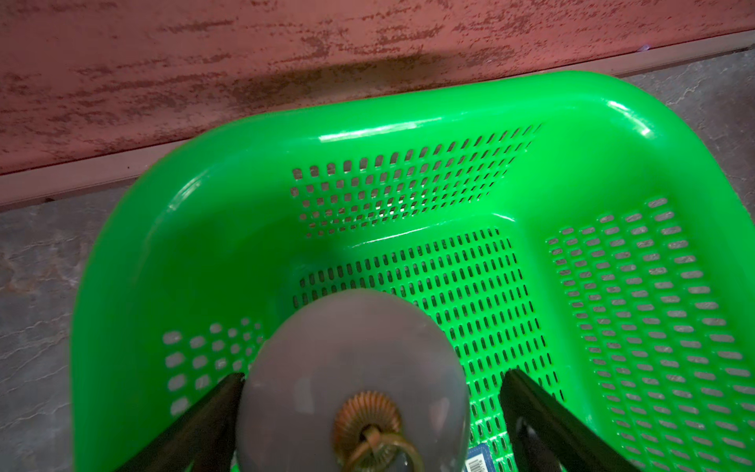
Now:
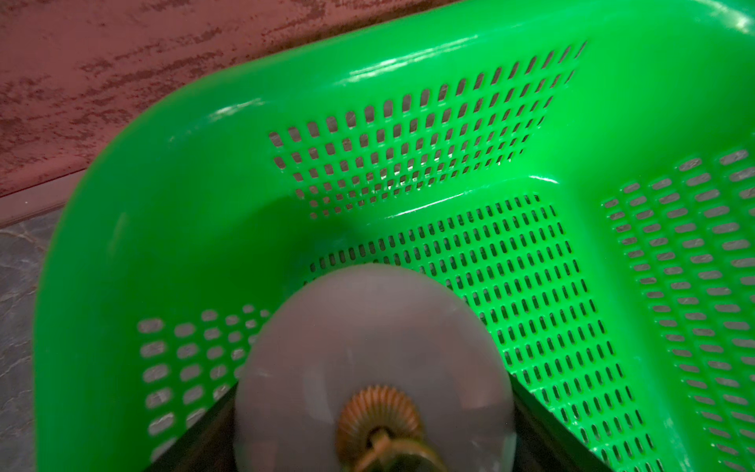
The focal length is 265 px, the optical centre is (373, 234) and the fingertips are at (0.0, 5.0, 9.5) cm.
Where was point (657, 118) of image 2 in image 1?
[586, 182]
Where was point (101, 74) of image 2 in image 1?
[98, 79]
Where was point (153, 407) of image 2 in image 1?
[174, 414]
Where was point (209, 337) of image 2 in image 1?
[215, 348]
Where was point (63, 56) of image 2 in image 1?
[63, 58]
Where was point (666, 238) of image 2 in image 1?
[590, 272]
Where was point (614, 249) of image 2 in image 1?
[554, 278]
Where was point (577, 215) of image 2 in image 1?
[527, 248]
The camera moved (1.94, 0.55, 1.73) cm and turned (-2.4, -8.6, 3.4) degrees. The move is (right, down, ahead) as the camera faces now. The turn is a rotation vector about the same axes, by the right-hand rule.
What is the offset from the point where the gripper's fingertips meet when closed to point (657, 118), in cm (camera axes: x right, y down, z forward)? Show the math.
Match in image 1: (586, 182)
Lens distortion: small, but non-square pixels can throw off triangulation
Estimated depth ~ 11.9 cm
Right of the camera ~ 12.8 cm
Down from the camera ~ -4.9 cm
Offset = (right, down, depth) - fingertips = (12.8, -4.9, 11.9) - (0.0, 5.0, 9.5) = (12.8, -9.9, 2.4) cm
Is that point where the fingertips would close? no
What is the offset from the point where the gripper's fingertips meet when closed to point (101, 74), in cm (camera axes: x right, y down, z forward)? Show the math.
Match in image 1: (98, 79)
Lens distortion: small
Corrected for the turn = (98, 79) rotated by (2.4, 8.6, -3.4) degrees = (158, 99)
Shift in x = 158 - 101 = 57 px
Pixels from centre = 158 - 373 = -215 px
Depth = (focal length * move right - pixels from centre * move ahead) / shift = (265 * 1.94 - (-215) * 1.73) / 57 = (514.1 - (-371.95)) / 57 = 886.05 / 57 = 15.5 cm
Right of the camera ~ -16.0 cm
Down from the camera ~ -8.8 cm
Offset = (right, down, depth) - fingertips = (-16.0, -8.8, 15.5) - (0.0, 5.0, 9.5) = (-16.0, -13.8, 6.0) cm
Is that point where the fingertips would close? no
